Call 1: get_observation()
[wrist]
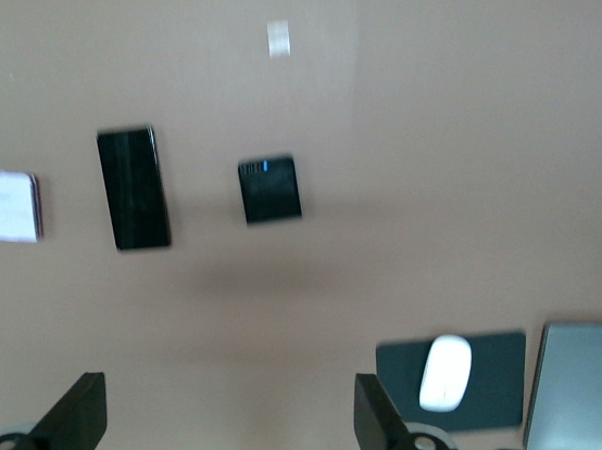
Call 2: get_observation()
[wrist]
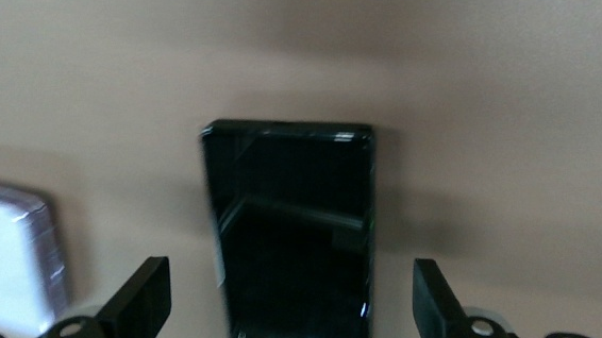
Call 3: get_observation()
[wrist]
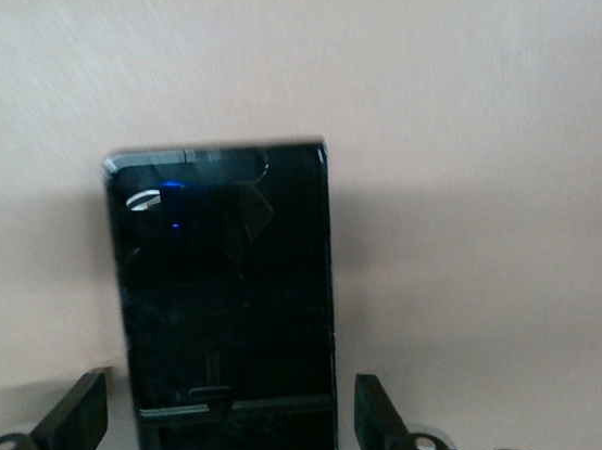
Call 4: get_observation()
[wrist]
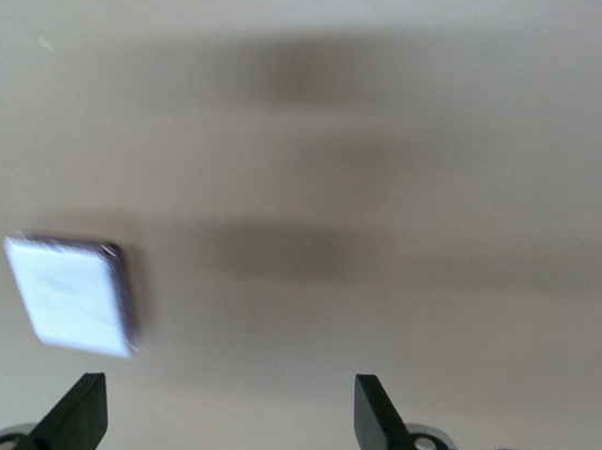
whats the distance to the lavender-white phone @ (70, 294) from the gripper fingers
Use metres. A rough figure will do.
0.17 m
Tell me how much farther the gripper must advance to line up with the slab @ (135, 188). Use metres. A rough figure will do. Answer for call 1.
0.37 m
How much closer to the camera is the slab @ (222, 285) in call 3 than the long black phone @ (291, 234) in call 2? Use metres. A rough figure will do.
0.03 m
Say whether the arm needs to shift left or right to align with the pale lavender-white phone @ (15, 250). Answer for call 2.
left
